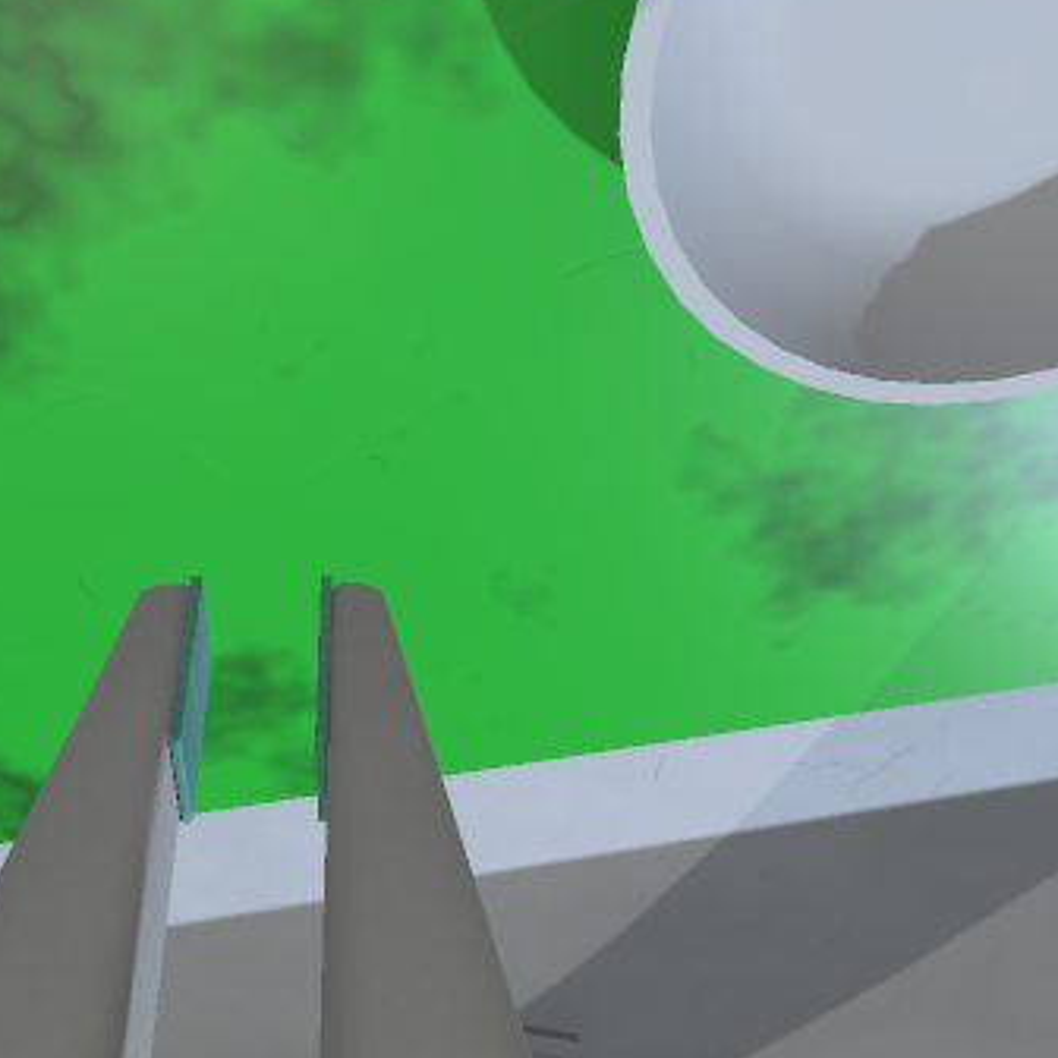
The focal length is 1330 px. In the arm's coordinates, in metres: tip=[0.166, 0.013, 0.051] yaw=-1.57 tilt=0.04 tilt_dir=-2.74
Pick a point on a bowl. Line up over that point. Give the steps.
Bowl: at (1018, 39)
Where the gripper would land: (289, 176)
Gap right in the image ≈ 0.077 m
Gap up in the image ≈ 0.018 m
Image right, in the arm's axes = (cos(yaw), sin(yaw)) = (cos(-1.57), sin(-1.57)) = (0.001, -1.000)
Image up, in the arm's axes = (-sin(yaw), cos(yaw)) = (1.000, 0.001)
Move = gap right * image right + gap up * image up = 0.077 * (0.001, -1.000) + 0.018 * (1.000, 0.001) = (0.018, -0.077) m
Target = tip + move = (0.166, 0.013) + (0.018, -0.077) = (0.184, -0.064) m
Distance to move = sqrt(0.018^2 + (-0.077)^2) = 0.079 m
Lined up to begin with (within 0.02 m)? 0.079 >= 0.02, so no
